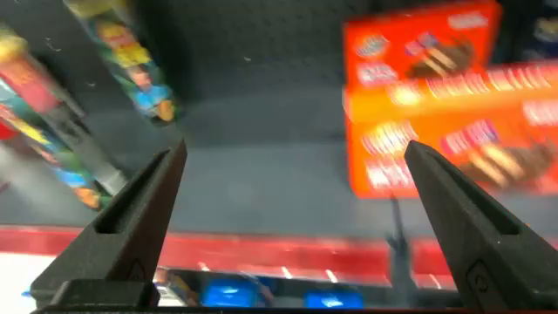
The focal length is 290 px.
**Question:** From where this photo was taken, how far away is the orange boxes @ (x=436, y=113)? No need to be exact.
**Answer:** About 22cm from the camera.

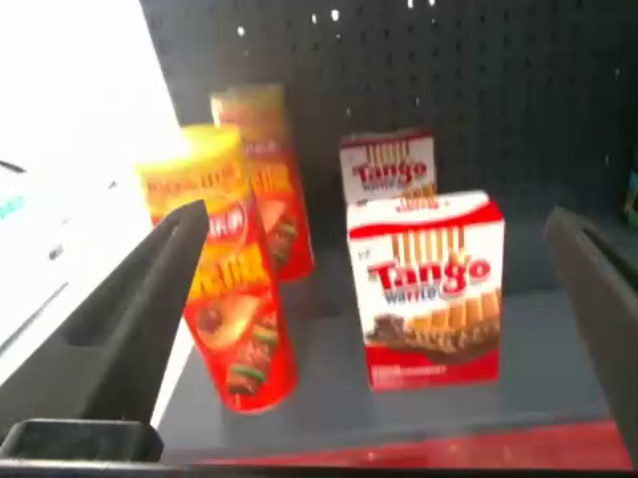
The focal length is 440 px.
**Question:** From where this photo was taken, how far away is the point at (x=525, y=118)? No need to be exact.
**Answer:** About 48cm from the camera.

